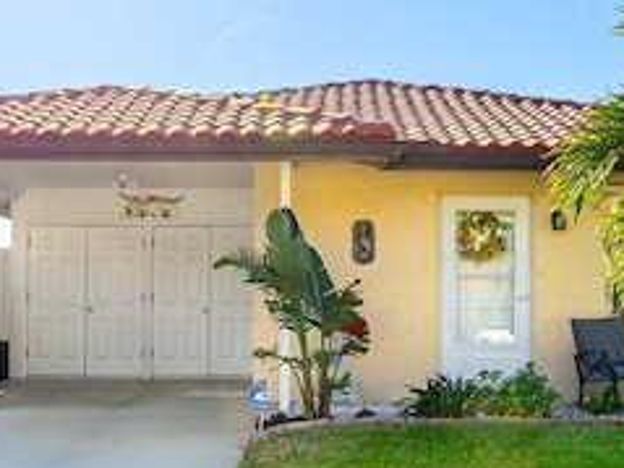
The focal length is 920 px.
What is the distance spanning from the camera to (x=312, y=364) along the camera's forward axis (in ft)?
31.0

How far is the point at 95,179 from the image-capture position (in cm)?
1343

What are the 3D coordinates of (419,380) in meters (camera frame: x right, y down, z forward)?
(1.29, 1.74, 10.99)

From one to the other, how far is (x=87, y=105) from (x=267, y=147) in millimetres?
3146

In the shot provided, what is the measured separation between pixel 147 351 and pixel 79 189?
2764 millimetres

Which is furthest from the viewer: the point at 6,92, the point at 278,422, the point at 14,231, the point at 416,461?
the point at 14,231

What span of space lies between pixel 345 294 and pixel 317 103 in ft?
17.8

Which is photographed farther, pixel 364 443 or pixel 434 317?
pixel 434 317

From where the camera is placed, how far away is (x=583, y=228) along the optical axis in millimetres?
11002

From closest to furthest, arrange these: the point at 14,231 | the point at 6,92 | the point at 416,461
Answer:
the point at 416,461
the point at 6,92
the point at 14,231

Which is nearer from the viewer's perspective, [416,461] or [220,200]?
[416,461]

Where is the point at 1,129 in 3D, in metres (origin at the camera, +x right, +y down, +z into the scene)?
(-3.24, -1.10, 9.77)

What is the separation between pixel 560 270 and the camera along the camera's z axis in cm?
1096

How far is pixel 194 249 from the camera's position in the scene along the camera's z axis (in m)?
14.6

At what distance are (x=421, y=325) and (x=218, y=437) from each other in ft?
9.69

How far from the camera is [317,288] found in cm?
922

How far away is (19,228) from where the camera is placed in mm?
14806

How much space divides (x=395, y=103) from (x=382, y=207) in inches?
136

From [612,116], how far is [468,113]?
17.0ft

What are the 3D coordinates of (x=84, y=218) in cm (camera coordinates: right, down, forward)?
(-357, -26, 1472)

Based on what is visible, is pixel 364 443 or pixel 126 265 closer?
pixel 364 443

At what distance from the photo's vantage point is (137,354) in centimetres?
1469

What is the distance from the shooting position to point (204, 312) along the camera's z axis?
48.1 feet
